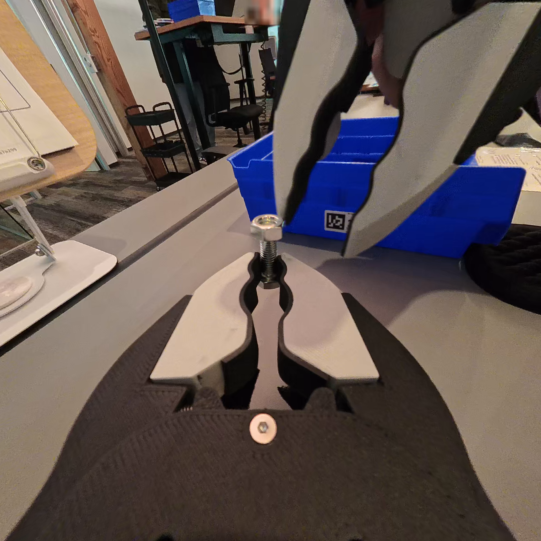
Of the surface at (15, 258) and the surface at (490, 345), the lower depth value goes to the surface at (490, 345).
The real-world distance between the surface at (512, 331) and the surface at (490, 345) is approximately 0.027 m.
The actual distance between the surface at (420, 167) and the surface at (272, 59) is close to 5.176 m.
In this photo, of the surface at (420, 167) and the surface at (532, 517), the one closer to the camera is the surface at (420, 167).
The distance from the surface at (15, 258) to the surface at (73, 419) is 2.483 m.
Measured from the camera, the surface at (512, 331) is 0.186 m away.
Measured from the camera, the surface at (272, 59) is 3.856 m away.
